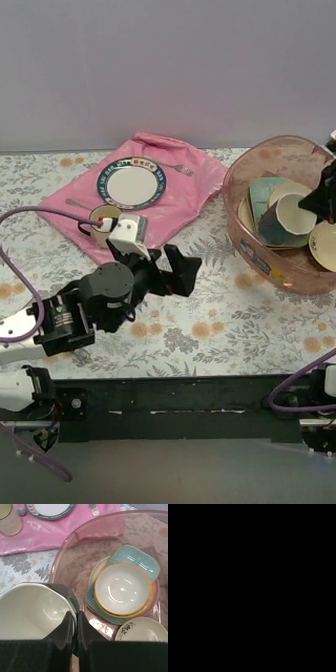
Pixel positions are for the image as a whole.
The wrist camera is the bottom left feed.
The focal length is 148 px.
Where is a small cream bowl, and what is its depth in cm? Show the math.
Location: (143, 634)
Opposite edges: (119, 628), (166, 630)
Apparent size = √((166 − 119)² + (630 − 628)²) = 47 px
True size ≈ 12.6 cm
Distance from the camera = focal length × true size / apparent size = 148 × 12.6 / 47 = 39.7 cm
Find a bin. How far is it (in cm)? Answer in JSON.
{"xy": [81, 534], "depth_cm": 34.7}
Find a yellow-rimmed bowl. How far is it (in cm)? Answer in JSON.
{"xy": [122, 588], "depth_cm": 32.0}
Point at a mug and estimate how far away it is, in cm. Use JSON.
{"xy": [25, 612], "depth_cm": 16.5}
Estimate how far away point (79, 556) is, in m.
0.50
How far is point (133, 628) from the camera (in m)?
0.41
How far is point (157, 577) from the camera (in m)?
0.44
